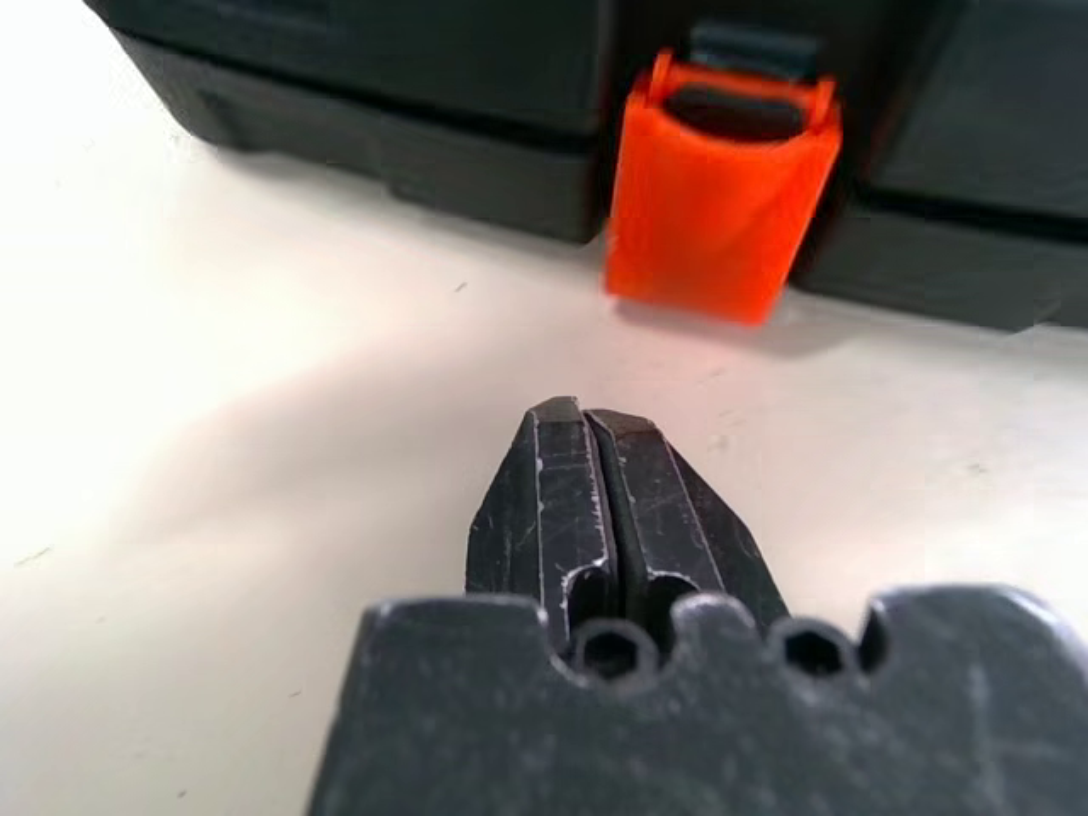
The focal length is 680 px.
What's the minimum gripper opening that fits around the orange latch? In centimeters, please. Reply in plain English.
Something like 2.7 cm.
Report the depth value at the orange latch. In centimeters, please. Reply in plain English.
Roughly 8.7 cm from the viewpoint.
